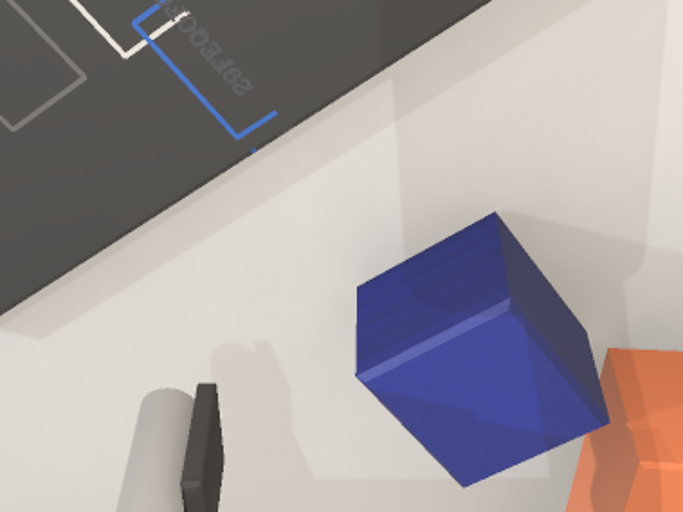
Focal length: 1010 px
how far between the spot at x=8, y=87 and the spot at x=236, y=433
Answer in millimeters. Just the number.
74

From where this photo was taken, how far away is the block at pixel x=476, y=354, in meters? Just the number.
0.130

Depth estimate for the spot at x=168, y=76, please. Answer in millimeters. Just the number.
119

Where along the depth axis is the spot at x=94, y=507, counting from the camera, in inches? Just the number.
7.2

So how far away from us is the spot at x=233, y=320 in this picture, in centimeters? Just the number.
15.5

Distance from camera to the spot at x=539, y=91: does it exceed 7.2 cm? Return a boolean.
true

